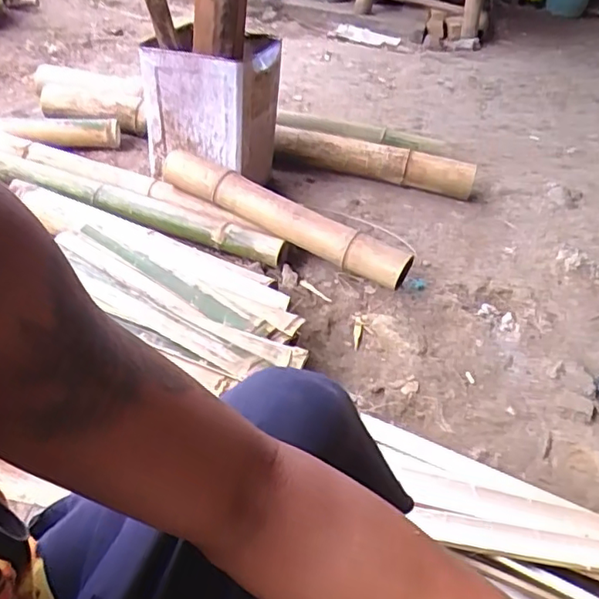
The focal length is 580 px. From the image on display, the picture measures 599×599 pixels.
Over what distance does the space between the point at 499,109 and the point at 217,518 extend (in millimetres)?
2304

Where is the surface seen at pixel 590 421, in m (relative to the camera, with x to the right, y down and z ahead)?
(0.497, 0.209, 0.995)

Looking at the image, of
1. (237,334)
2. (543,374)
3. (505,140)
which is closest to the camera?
(237,334)

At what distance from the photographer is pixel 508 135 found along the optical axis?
2.189 meters

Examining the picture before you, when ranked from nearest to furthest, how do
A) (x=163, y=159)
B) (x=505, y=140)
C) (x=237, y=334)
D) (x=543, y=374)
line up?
(x=237, y=334), (x=543, y=374), (x=163, y=159), (x=505, y=140)

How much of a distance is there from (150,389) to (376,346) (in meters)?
0.855

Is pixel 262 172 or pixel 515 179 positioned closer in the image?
pixel 262 172

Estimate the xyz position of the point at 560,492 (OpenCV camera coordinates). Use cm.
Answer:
(38.7, 28.6, 86.1)

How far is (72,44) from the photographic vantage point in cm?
250.9

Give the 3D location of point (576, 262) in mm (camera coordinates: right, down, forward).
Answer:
(632, -84, 1328)

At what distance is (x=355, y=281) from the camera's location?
1.210m

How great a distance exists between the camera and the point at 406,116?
2019 mm

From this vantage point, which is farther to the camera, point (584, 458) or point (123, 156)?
point (123, 156)

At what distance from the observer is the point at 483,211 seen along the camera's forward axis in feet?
5.035

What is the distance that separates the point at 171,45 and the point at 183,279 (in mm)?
544

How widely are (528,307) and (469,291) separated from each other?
122 millimetres

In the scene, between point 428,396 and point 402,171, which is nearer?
point 428,396

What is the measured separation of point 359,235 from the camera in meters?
1.138

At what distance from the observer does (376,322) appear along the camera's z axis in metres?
1.112

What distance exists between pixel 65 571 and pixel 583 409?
0.880 metres

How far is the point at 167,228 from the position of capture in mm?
1312

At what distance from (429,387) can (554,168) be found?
51.42 inches

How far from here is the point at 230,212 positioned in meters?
1.272
